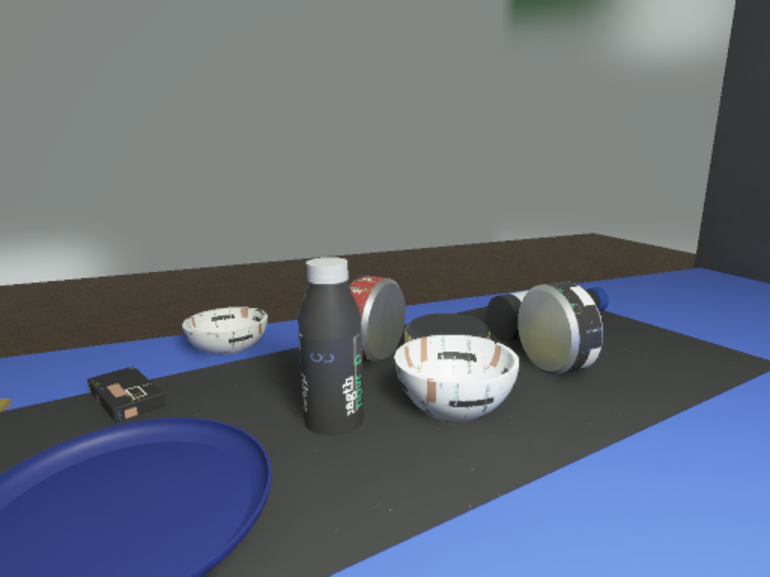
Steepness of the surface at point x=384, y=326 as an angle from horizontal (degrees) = 90
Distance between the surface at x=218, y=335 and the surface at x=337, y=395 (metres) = 0.190
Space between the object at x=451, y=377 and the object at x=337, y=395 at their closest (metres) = 0.028
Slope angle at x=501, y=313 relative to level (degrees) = 90
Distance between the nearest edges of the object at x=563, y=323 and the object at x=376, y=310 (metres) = 0.115
